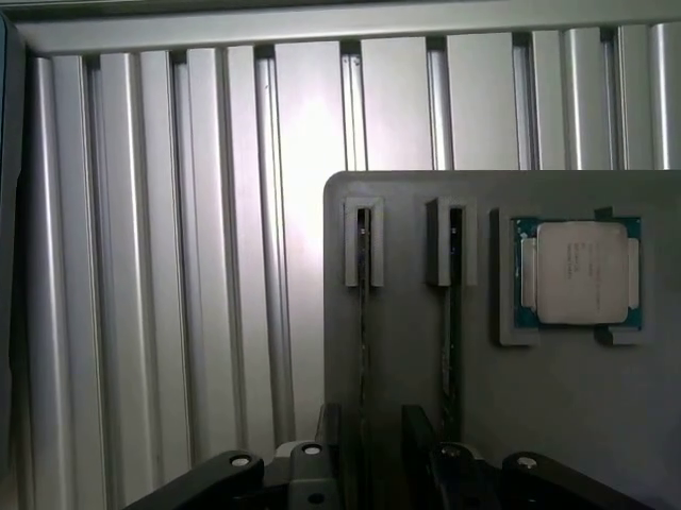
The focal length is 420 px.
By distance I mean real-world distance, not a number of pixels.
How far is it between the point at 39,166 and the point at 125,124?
0.145 feet

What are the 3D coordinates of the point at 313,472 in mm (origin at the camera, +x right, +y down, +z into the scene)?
(-6, 46, 90)

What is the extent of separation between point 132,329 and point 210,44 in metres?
0.139

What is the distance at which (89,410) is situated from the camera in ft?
0.639

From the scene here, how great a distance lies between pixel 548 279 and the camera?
17.0 centimetres

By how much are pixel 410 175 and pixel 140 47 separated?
0.459 feet

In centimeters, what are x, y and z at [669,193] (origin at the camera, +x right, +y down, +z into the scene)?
(14.7, -2.9, 18.4)

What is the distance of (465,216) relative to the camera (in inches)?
6.37

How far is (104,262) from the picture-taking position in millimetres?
196

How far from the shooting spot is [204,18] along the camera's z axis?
19.5cm

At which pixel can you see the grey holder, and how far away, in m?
(404, 366), 0.183 m

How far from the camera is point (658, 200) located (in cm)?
18.4

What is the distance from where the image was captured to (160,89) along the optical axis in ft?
0.641

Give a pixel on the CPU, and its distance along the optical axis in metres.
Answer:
(580, 271), 0.170 metres

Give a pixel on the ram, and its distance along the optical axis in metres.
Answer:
(364,307), 0.179 metres

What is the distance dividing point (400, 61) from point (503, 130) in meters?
0.058

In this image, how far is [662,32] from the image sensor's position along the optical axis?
19.3 cm
